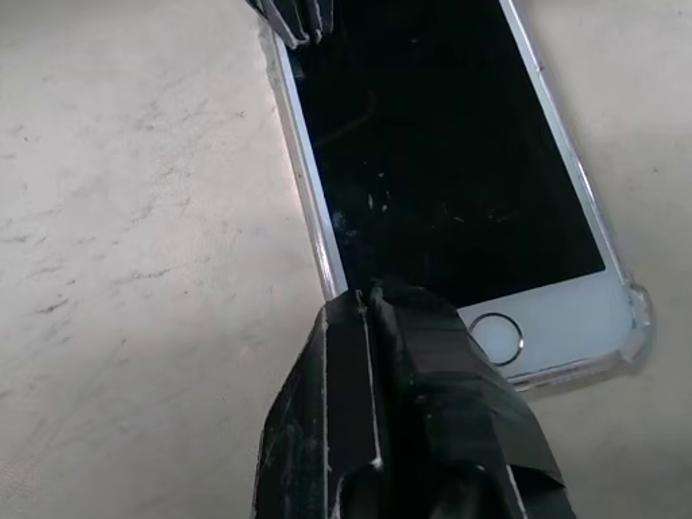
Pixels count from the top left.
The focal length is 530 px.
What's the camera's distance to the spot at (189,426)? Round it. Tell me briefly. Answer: The spot at (189,426) appears at a camera distance of 4 inches.
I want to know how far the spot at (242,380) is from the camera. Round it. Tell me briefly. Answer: From the viewpoint of this photo, the spot at (242,380) is 4 inches away.
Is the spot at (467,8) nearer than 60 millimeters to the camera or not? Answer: No.
